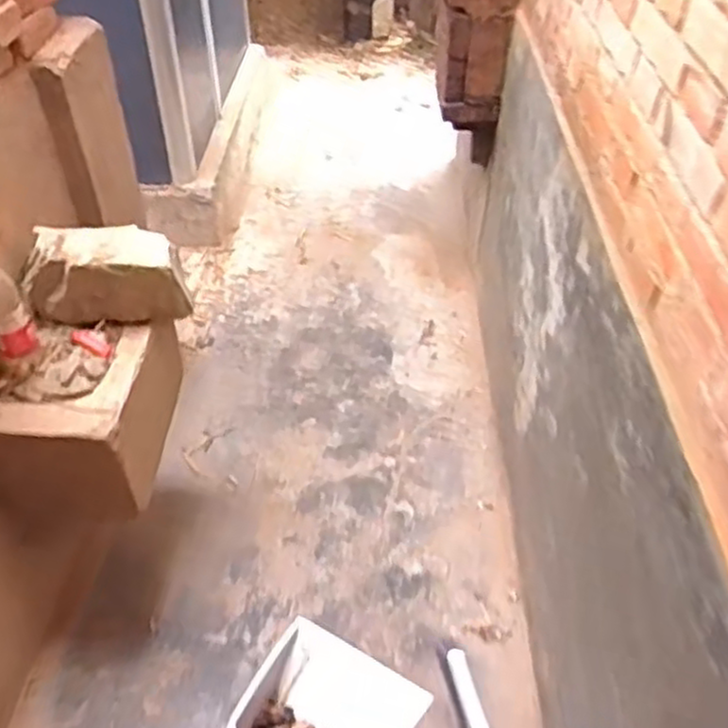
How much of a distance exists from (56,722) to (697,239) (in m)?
1.513

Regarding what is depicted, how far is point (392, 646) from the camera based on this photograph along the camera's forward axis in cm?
160.5

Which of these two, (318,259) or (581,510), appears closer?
(581,510)

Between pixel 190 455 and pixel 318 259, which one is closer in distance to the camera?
pixel 190 455

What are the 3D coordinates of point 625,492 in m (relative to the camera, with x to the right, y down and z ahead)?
(0.367, 0.180, 1.010)

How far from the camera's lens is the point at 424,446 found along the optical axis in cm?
205.4

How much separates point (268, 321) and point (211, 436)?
0.543 metres

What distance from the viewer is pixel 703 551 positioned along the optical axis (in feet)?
2.531

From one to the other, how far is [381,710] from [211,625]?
612 mm

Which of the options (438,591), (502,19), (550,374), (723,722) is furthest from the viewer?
(502,19)

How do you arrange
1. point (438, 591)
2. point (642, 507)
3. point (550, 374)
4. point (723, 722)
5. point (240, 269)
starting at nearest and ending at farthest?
point (723, 722) → point (642, 507) → point (550, 374) → point (438, 591) → point (240, 269)

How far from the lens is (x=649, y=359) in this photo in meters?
0.940

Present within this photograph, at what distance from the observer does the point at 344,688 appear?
120.7 cm

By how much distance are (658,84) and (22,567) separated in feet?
4.435

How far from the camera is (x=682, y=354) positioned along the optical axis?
0.859m

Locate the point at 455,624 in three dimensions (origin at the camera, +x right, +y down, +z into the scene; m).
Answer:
(0.210, 0.593, 1.667)

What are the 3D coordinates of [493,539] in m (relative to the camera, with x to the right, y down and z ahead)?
(0.323, 0.438, 1.815)

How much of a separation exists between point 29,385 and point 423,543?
3.200 feet

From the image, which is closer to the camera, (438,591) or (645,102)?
(645,102)

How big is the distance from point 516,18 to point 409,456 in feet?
4.029

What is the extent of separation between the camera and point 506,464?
193.2cm

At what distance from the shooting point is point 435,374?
227.7 cm

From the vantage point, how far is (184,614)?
1.690 m
